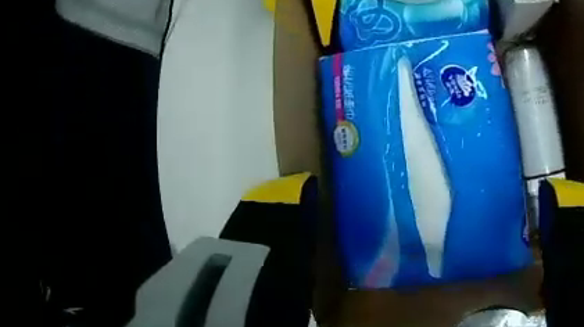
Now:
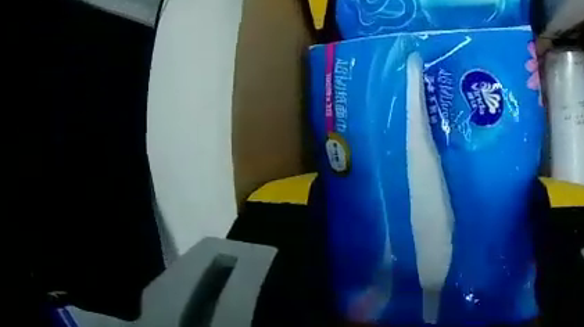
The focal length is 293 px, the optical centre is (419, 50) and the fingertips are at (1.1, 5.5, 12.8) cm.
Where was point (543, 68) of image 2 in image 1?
[503, 62]
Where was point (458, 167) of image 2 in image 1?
[447, 138]
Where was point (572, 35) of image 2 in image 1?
[527, 37]
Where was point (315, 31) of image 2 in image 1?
[323, 46]
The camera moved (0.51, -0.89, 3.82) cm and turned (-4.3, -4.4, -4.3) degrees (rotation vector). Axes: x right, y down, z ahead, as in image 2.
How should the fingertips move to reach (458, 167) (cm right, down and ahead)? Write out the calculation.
Match in image 1: (447, 138)
Lens distortion: too large to triangulate
Depth by eye ≈ 9.8 cm
Right of the camera ≈ 1.4 cm
Down from the camera ≈ 4.2 cm
From the fingertips = (right, down, depth) − fingertips = (1.4, 4.2, 9.8) − (1.1, 5.5, 12.8) = (0.3, -1.3, -3.0) cm
Would closing now pinch that exact spot? maybe
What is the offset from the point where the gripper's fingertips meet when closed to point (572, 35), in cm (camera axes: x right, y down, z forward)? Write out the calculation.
Match in image 1: (527, 37)
Lens distortion: too large to triangulate
Depth by eye ≈ 14.7 cm
Right of the camera ≈ 8.5 cm
Down from the camera ≈ -0.8 cm
From the fingertips = (right, down, depth) − fingertips = (8.5, -0.8, 14.7) − (1.1, 5.5, 12.8) = (7.4, -6.3, 1.9) cm
Would closing now pinch that exact spot? no
